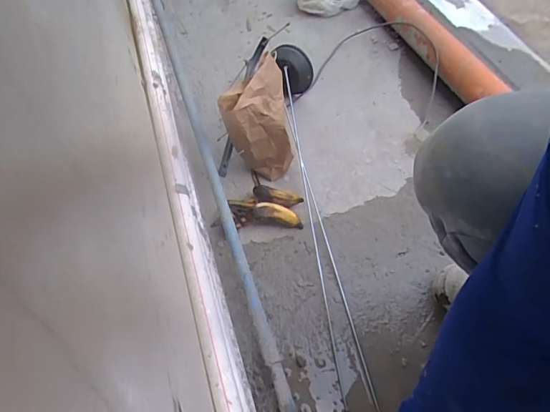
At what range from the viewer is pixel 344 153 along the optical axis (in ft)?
2.973

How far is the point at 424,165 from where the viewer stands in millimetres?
424

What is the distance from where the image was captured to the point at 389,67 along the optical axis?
3.561 feet

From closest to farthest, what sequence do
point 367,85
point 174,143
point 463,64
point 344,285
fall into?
1. point 174,143
2. point 344,285
3. point 463,64
4. point 367,85

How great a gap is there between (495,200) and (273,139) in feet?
1.537

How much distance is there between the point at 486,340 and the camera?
1.140 ft

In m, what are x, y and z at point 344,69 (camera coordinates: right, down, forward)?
(0.182, -0.356, 1.068)

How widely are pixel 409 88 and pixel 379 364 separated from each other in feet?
2.250

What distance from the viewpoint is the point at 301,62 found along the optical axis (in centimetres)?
92.8

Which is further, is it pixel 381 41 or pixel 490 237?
pixel 381 41

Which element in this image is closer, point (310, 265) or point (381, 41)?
point (310, 265)

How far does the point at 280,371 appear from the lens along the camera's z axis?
1.955 feet

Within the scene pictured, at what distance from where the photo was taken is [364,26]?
3.837 ft

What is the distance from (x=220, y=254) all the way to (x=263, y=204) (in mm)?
125

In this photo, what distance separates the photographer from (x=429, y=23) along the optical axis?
110.8 cm

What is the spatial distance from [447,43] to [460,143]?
0.762m

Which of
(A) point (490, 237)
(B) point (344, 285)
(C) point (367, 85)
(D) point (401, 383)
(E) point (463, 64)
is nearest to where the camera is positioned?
(A) point (490, 237)

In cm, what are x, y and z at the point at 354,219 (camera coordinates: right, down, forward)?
(15.7, 2.8, 81.2)

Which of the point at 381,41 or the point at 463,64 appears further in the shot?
the point at 381,41

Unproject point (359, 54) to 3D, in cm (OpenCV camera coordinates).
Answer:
(22.8, -41.2, 110.9)

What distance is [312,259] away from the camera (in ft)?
2.508

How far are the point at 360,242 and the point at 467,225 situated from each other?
1.285 ft

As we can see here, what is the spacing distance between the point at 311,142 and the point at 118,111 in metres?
0.502
